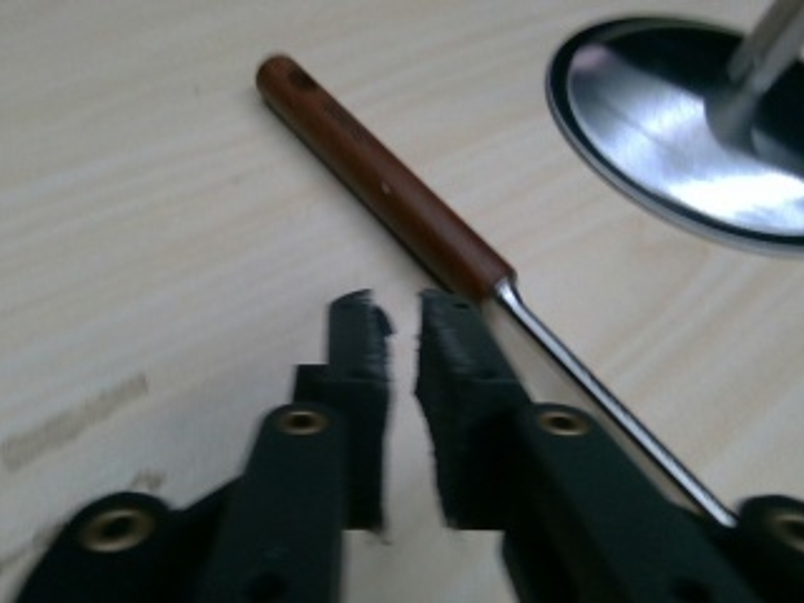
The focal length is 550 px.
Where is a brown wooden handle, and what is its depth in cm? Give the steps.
Location: (433, 232)
Edge pixels: (359, 198), (398, 159)
Size in pixels = √((398 - 359)² + (198 - 159)²) = 55 px
True size ≈ 1.8 cm
Distance = focal length · true size / size in pixels = 550 · 1.8 / 55 = 18.0 cm
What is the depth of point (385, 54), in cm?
23.7
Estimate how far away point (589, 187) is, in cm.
20.3
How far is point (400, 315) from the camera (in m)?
0.166
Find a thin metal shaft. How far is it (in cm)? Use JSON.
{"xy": [694, 491], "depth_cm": 13.6}
